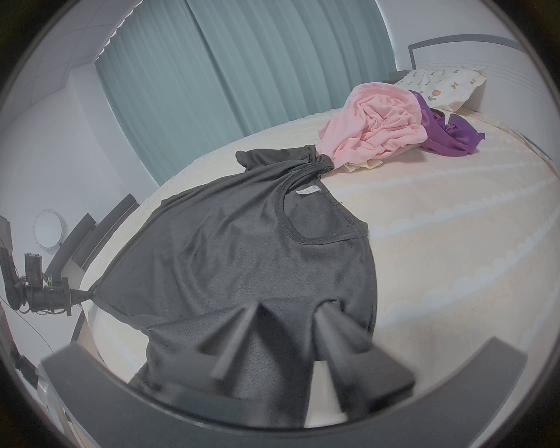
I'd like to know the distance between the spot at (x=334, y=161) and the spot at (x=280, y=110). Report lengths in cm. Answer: 141.2 cm.
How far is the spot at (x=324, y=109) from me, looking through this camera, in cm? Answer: 116.1 cm.
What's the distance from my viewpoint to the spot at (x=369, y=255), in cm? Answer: 11.4 cm.
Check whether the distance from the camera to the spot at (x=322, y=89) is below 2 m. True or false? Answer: True.
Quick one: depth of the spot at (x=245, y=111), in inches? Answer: 49.4 in.
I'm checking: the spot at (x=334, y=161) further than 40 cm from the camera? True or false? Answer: False.
